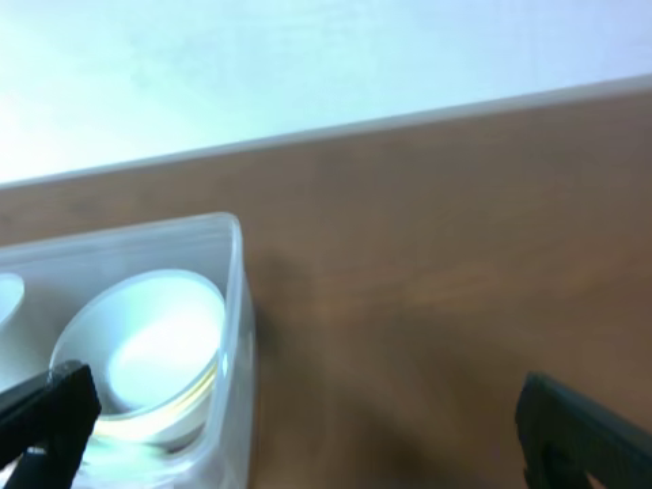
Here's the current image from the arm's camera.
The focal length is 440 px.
Prompt: How far ahead, along the approach direction, is the white bowl at pixel <143, 333> from the gripper fingers?
Response: 20.2 cm

Prompt: How far ahead, along the approach direction, is the container at pixel <69, 266> from the gripper fingers?
Response: 22.8 cm

Prompt: Need the left-right offset of the container at pixel <69, 266> wrt the fingertips.
Response: 18.0 cm to the left

Prompt: Which direction, left or right, aligns the end effector with the white bowl at pixel <143, 333>?
Response: left

